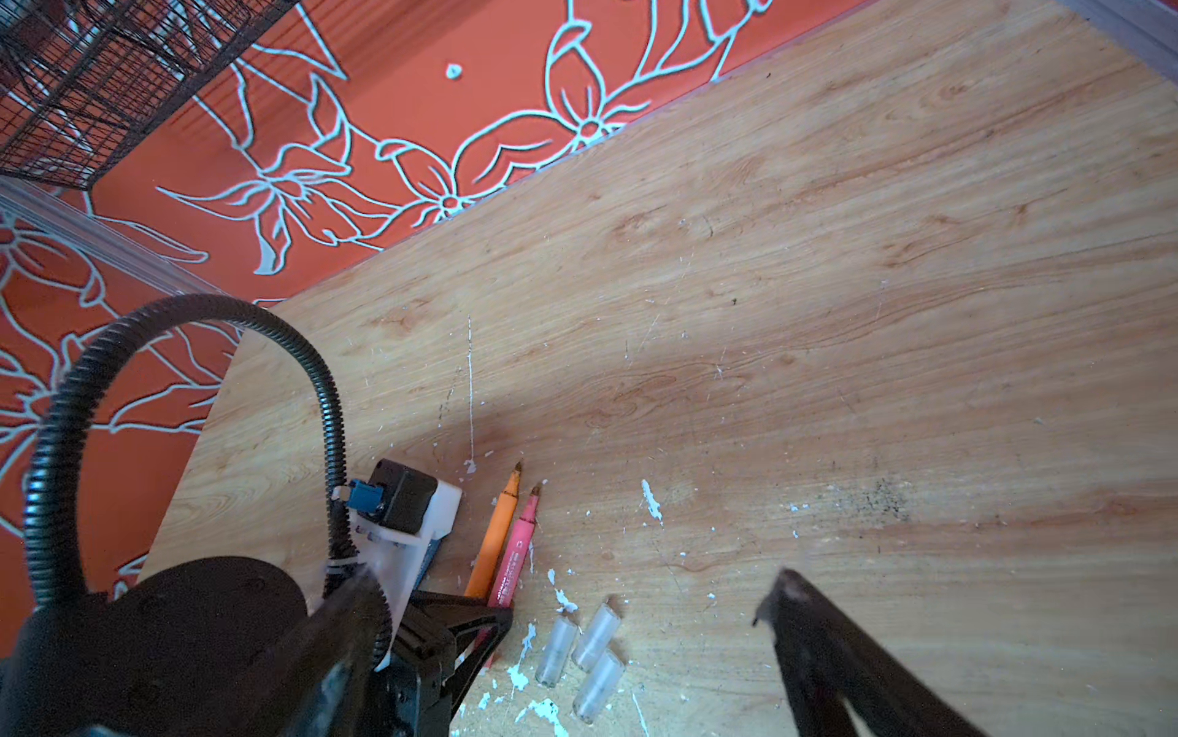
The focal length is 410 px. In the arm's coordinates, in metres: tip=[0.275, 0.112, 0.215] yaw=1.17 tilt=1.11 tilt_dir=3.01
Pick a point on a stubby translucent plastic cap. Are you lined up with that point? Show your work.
Stubby translucent plastic cap: pixel (550, 669)
Going straight down, the gripper lands at: (734, 619)
Gap right in the image ≈ -0.119 m
Gap up in the image ≈ -0.023 m
Image right, in the arm's axes = (cos(yaw), sin(yaw)) = (cos(1.17), sin(1.17)) = (0.390, 0.921)
Image up, in the arm's axes = (-sin(yaw), cos(yaw)) = (-0.921, 0.390)
Move = gap right × image right + gap up × image up = -0.119 × (0.390, 0.921) + (-0.023) × (-0.921, 0.390) = (-0.025, -0.119) m
New position = tip + move = (0.275, 0.112) + (-0.025, -0.119) = (0.250, -0.007) m
Length of the move = √((-0.025)² + (-0.119)²) = 0.122 m
Lined up (within 0.02 m)? 0.122 ≥ 0.02, so no
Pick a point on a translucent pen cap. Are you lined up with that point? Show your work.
Translucent pen cap: pixel (595, 640)
Going straight down, the gripper lands at: (734, 619)
Gap right in the image ≈ -0.087 m
Gap up in the image ≈ -0.009 m
Image right, in the arm's axes = (cos(yaw), sin(yaw)) = (cos(1.17), sin(1.17)) = (0.390, 0.921)
Image up, in the arm's axes = (-sin(yaw), cos(yaw)) = (-0.921, 0.390)
Move = gap right × image right + gap up × image up = -0.087 × (0.390, 0.921) + (-0.009) × (-0.921, 0.390) = (-0.026, -0.084) m
New position = tip + move = (0.275, 0.112) + (-0.026, -0.084) = (0.249, 0.028) m
Length of the move = √((-0.026)² + (-0.084)²) = 0.088 m
Lined up (within 0.02 m)? 0.088 ≥ 0.02, so no
